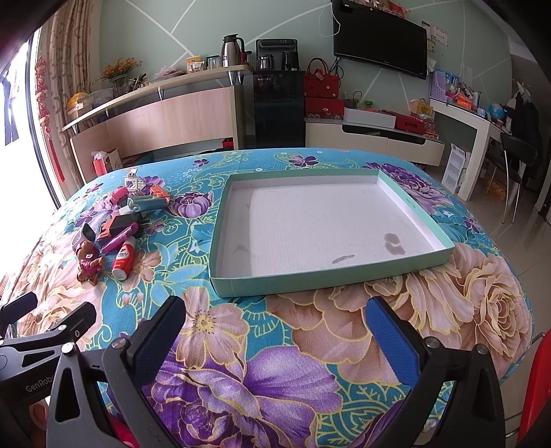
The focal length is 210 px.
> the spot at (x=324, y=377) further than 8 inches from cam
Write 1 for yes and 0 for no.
0
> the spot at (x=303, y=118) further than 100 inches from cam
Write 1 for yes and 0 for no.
0
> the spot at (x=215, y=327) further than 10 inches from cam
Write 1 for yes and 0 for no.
0
